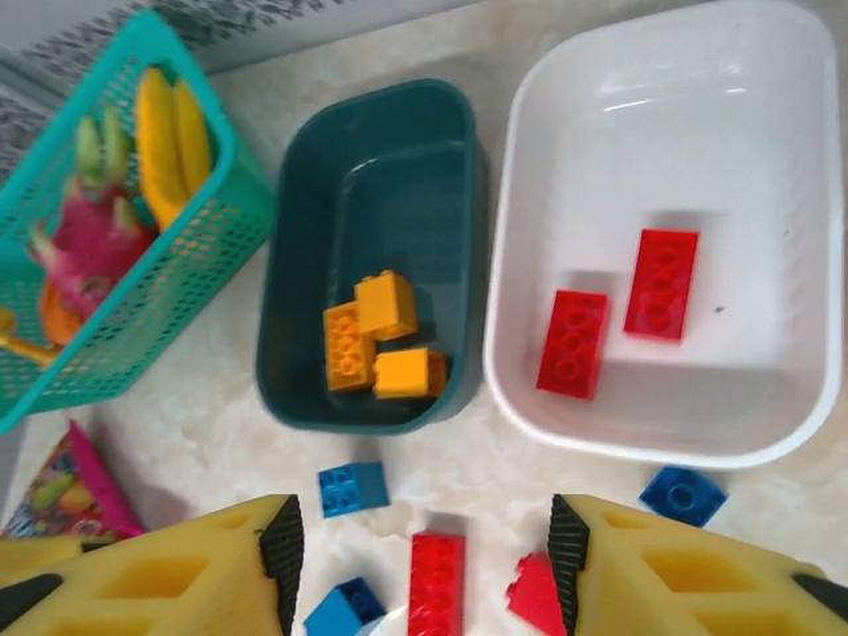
<question>In comparison with the small blue brick located at (684, 496), is the blue lego located at (354, 486) positioned left or right in the photo?
A) right B) left</question>
<answer>B</answer>
<question>Taking the white tub located at (687, 118) as reference, does the square yellow brick located at (384, 297) lie to the right or left of it in the picture?
A) left B) right</question>
<answer>A</answer>
<question>Down or up in the picture: which way must the square yellow brick located at (384, 297) go to end up at the white tub located at (687, 118)?
A) down B) up</question>
<answer>B</answer>
<question>Which direction on screen, down or up, brings the blue lego located at (354, 486) to the square yellow brick located at (384, 297)?
A) down B) up</question>
<answer>B</answer>
